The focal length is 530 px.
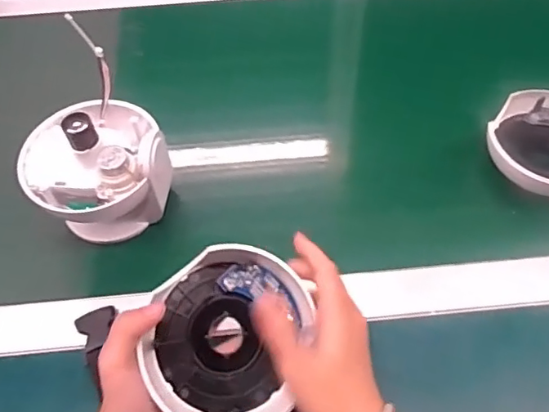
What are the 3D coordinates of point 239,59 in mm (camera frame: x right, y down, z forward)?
(-47, -203, 712)

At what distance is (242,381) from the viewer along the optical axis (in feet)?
1.248

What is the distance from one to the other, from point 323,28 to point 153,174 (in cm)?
45.2

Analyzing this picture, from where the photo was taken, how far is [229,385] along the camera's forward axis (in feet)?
1.241

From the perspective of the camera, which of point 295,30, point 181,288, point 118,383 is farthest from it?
point 295,30

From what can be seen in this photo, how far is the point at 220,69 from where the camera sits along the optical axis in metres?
0.693

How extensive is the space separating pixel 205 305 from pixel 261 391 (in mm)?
70

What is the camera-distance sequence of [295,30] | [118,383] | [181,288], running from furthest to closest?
[295,30]
[181,288]
[118,383]

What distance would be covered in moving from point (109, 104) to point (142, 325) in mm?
231

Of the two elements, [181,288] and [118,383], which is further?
[181,288]

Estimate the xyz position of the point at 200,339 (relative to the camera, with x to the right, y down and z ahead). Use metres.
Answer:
(-0.051, 0.092, 0.382)

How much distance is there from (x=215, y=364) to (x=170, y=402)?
0.044 meters

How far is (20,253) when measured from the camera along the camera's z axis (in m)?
0.795

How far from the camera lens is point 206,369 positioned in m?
0.377

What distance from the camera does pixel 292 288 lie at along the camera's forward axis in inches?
15.22

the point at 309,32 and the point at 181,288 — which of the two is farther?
the point at 309,32

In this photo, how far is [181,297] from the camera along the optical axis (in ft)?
1.268

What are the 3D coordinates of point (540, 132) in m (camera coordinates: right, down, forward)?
(0.265, -0.074, 0.518)

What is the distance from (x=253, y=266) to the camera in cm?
38.7

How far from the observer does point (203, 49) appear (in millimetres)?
667

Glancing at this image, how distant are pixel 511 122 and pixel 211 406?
390mm

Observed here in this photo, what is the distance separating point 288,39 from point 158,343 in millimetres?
515
